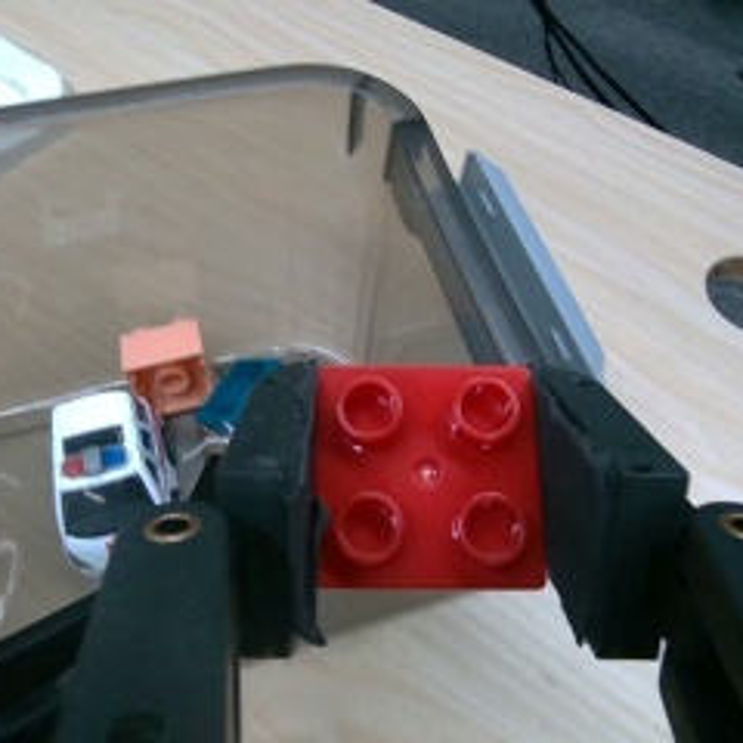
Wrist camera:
Viewed in portrait after an anticlockwise quarter-turn, does the car lie toward the top or bottom? Bottom
If the lens is focused on the red four-stud brick at (428, 472), should I tell the photographer to turn the focus nearer or farther to sharpen the car? Farther
Suppose a tracker confused the two and placed the car at the red four-stud brick at (428, 472)'s location. In the image, is its error toward the right or left? Right
Raising the minimum range of a depth filter until one of the car or the red four-stud brick at (428, 472) is dropped, which goes first? The red four-stud brick
Filling the blank in 'the red four-stud brick at (428, 472) is to the ___ of the orange brick at (168, 363)', which word makes it true, left or right? Right
